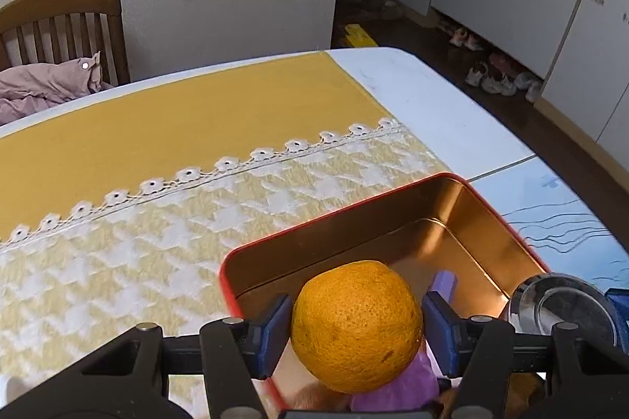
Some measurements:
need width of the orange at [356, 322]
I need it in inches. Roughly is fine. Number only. 2
